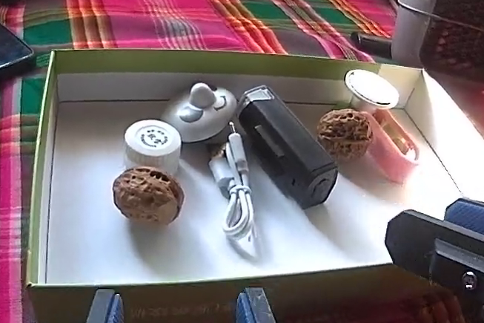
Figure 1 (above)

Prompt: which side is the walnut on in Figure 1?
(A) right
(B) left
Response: (B) left

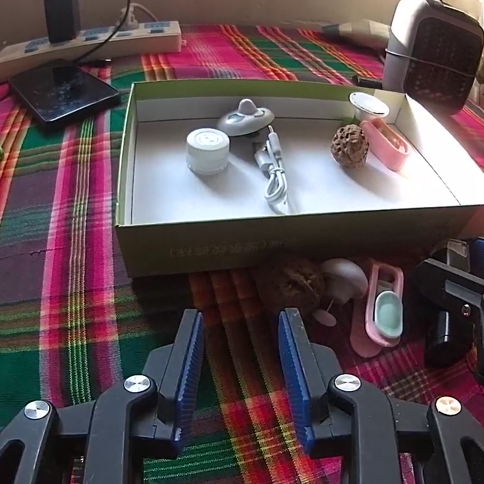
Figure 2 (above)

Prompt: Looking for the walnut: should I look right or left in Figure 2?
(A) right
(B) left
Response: (A) right

